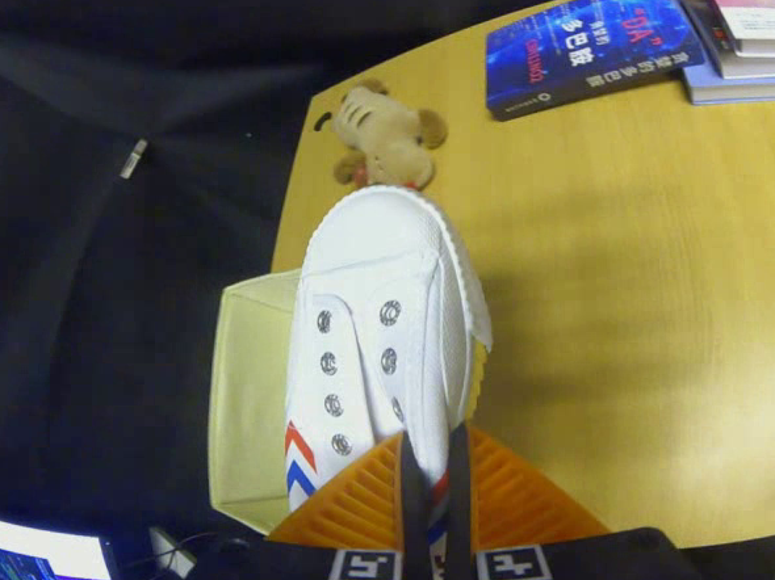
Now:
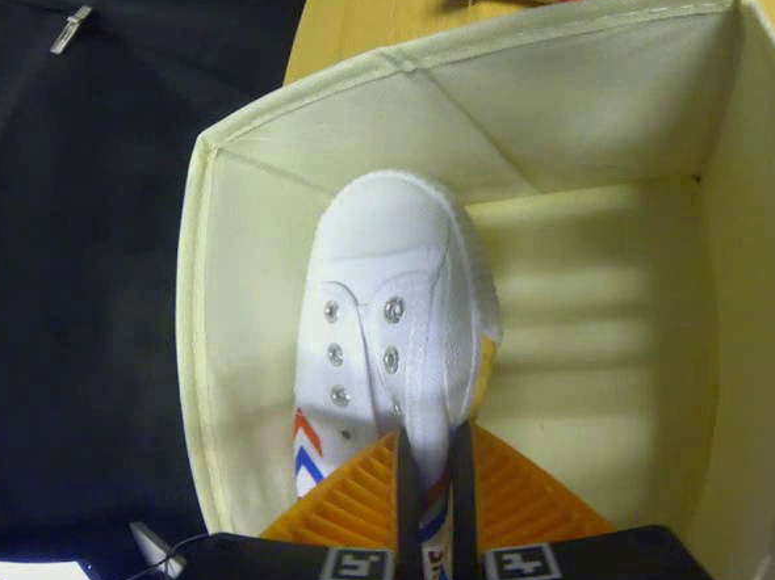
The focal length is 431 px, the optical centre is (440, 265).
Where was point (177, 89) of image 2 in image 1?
[217, 213]
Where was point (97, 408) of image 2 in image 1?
[146, 435]
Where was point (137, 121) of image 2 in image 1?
[185, 235]
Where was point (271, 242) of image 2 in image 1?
[251, 328]
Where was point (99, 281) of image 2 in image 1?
[157, 347]
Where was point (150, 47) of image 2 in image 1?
[192, 178]
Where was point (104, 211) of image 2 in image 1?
[162, 299]
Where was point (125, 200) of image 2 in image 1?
[178, 292]
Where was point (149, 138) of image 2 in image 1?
[195, 248]
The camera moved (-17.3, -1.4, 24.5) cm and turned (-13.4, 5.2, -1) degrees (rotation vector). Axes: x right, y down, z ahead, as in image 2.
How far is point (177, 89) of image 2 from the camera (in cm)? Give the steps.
Match in image 1: (217, 213)
Lens distortion: too large to triangulate
Estimated depth ≈ 60.4 cm
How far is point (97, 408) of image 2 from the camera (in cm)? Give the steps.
Match in image 1: (146, 435)
Lens distortion: too large to triangulate
Estimated depth ≈ 49.2 cm
